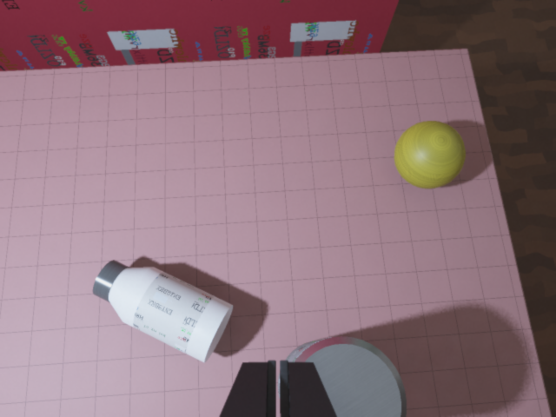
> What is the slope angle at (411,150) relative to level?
~50°.
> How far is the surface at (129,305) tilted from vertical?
~65°.
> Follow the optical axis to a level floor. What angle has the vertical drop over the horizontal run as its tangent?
~73°.
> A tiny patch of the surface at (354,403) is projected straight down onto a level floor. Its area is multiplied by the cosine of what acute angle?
~0°.
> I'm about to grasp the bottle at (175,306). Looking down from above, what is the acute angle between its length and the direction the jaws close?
~25°.
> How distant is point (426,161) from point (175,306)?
~0.220 m.
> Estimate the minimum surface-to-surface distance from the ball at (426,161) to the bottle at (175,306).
~0.175 m.
